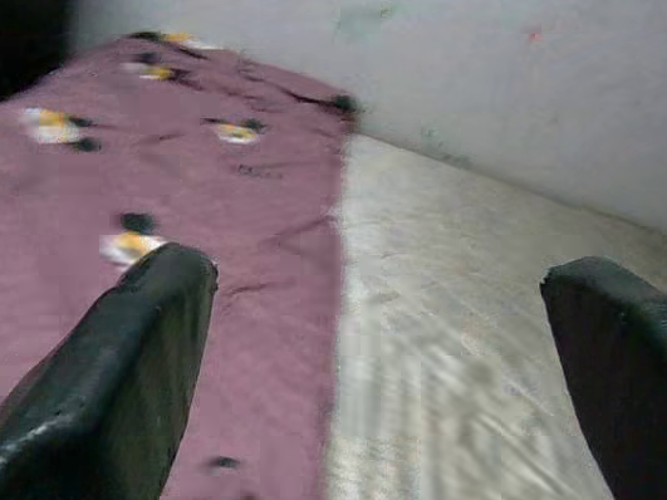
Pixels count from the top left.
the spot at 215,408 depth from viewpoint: 48 cm
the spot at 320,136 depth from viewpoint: 113 cm
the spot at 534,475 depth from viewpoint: 57 cm
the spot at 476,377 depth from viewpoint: 68 cm
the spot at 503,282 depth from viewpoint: 93 cm
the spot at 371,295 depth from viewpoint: 76 cm
